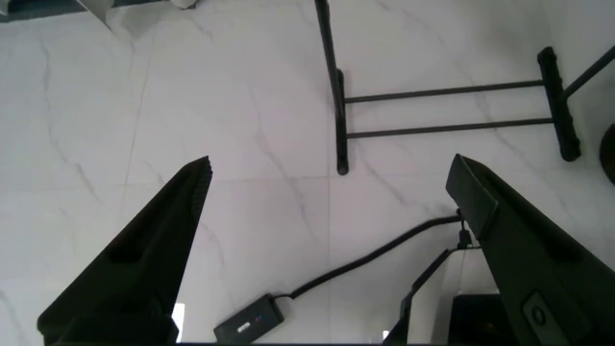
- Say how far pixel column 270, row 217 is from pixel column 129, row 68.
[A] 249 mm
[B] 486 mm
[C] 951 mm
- [C] 951 mm
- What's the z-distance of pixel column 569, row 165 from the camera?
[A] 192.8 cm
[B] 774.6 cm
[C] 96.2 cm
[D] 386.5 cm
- [C] 96.2 cm
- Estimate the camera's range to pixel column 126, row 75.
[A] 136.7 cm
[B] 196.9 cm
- [A] 136.7 cm
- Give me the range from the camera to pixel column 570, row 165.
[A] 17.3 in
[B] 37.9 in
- [B] 37.9 in
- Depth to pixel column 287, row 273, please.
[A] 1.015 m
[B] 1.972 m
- [A] 1.015 m
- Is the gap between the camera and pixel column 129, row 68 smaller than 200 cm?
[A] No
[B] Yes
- [B] Yes
